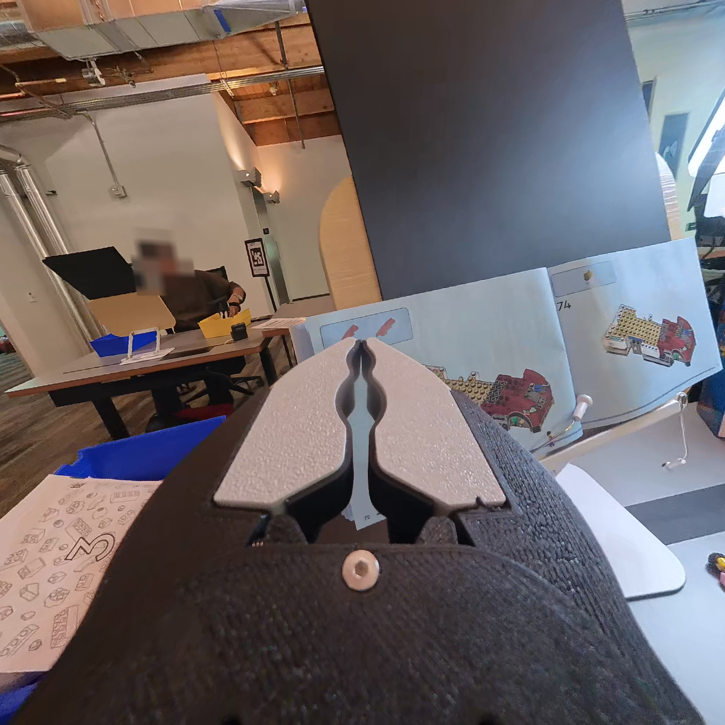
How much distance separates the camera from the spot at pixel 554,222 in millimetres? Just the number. 231
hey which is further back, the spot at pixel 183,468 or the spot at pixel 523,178 spot at pixel 523,178
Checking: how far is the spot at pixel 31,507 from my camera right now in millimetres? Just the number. 348
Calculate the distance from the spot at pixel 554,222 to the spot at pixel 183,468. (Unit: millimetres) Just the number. 279
